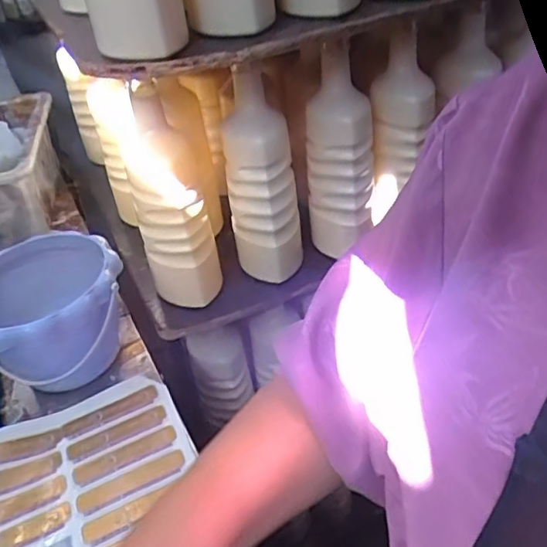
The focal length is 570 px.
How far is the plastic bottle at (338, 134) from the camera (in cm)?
60.5
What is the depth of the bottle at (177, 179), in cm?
58.0
